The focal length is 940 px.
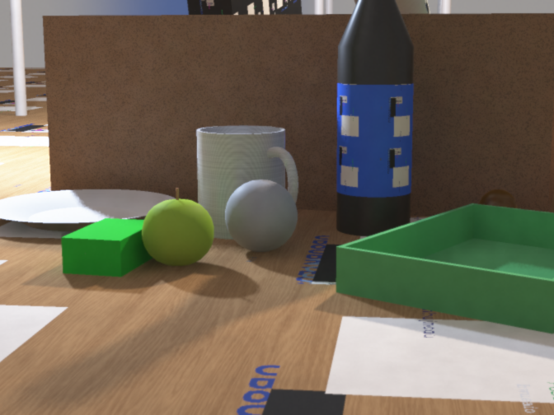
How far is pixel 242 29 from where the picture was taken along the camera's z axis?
1.061 m

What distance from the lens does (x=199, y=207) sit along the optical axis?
804 millimetres

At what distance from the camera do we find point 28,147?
1675mm

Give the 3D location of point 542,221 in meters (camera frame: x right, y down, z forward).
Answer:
(0.245, 0.013, 0.860)

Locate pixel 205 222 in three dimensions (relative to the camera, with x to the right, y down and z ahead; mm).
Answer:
(-61, 13, 799)

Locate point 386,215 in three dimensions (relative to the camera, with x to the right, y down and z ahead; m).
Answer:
(0.108, 0.008, 0.926)

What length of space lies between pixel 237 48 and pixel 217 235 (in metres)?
0.252

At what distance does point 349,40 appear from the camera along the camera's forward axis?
910 millimetres

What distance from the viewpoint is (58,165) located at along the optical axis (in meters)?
1.166

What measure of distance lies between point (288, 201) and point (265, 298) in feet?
0.505

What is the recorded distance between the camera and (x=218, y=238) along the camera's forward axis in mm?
924

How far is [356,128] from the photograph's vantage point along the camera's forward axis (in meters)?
0.915

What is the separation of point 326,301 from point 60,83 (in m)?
0.578

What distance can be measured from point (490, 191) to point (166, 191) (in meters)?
0.388

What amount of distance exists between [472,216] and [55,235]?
1.355ft

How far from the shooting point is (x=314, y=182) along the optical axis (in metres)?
1.066

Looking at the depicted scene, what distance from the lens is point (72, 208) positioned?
3.491 ft

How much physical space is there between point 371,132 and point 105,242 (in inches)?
11.33
